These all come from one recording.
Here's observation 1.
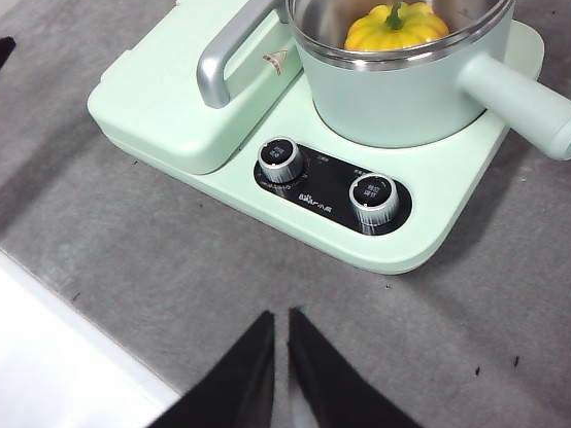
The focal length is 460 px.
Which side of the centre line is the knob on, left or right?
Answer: right
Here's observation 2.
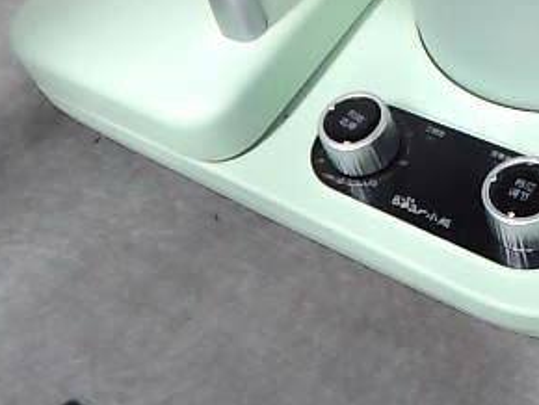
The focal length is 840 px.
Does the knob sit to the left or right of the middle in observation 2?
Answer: right
